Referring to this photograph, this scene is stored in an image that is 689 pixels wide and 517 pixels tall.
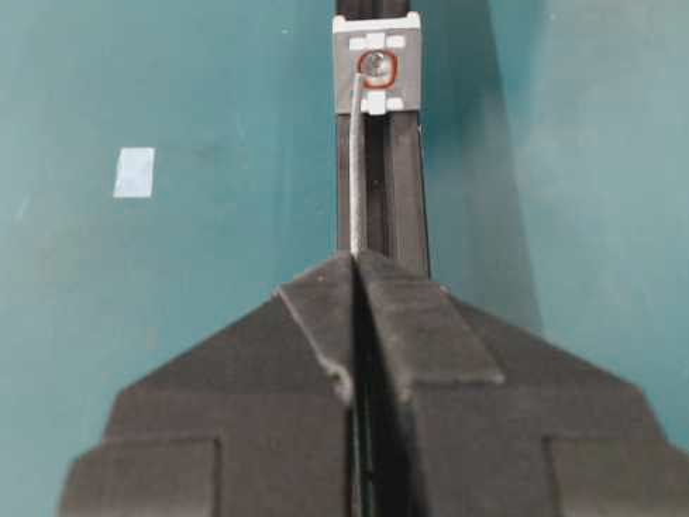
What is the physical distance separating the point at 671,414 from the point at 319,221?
99mm

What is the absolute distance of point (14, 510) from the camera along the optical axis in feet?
0.678

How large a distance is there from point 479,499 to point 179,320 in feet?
0.540

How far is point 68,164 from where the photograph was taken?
260mm

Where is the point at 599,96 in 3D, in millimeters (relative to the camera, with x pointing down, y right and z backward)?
(-47, 73, -265)

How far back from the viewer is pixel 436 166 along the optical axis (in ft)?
0.833

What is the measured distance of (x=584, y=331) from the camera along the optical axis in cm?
22.5

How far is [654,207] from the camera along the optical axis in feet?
0.799

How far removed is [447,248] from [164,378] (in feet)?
0.512

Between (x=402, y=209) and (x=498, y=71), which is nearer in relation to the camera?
(x=402, y=209)

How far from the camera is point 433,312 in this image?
0.378 ft

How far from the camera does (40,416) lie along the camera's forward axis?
0.219 metres

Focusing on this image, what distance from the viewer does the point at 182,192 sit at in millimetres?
253

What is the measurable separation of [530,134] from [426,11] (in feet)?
0.188

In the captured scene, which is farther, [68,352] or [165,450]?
[68,352]

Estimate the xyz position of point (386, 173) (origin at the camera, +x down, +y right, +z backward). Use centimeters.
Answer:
(-1.9, 1.0, -21.1)

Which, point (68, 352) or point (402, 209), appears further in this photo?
point (68, 352)

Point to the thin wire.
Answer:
(357,182)
